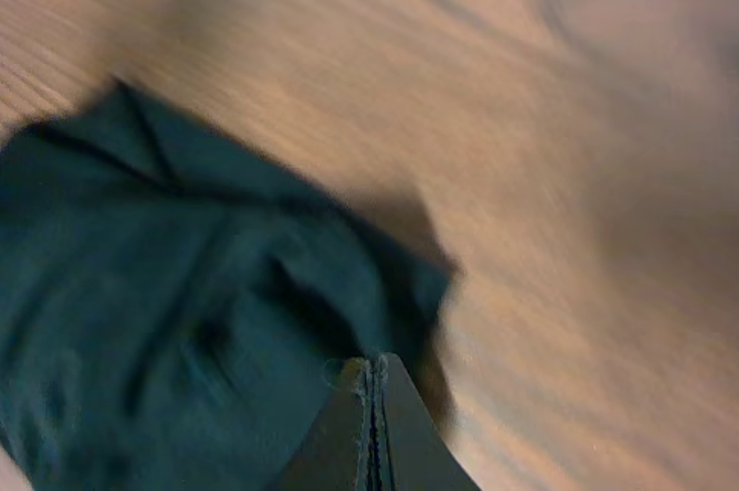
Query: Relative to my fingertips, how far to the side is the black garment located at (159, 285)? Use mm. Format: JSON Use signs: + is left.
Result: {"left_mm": 112}
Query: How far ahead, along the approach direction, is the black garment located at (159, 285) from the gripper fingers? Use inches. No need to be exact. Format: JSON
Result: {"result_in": 6}
